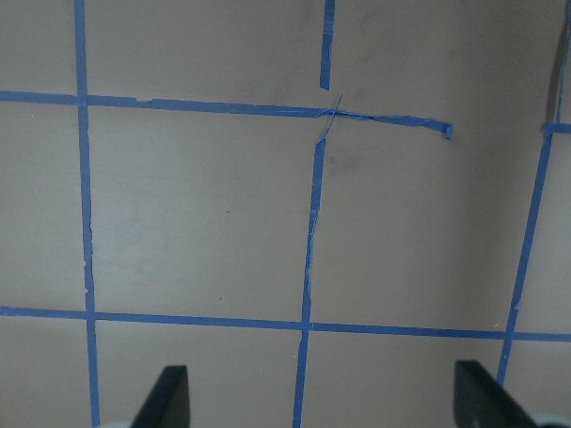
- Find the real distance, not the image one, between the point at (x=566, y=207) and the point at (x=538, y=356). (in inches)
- Looks like 7.1 inches.
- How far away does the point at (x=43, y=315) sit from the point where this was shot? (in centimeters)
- About 49.6 centimeters.
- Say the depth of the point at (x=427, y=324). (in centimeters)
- It's about 50.3 centimeters away.
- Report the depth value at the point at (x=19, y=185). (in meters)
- Roughly 0.461 meters.
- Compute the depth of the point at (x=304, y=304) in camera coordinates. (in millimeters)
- 495 millimeters or so.
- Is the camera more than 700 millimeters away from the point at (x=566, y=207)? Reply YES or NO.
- NO
